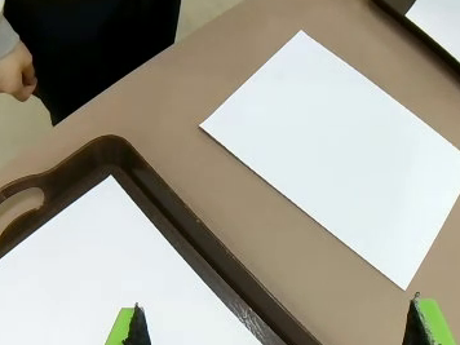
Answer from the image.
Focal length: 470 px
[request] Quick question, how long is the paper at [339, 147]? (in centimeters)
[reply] 29.6 centimetres
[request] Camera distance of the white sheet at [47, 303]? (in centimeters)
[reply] 41.1 centimetres
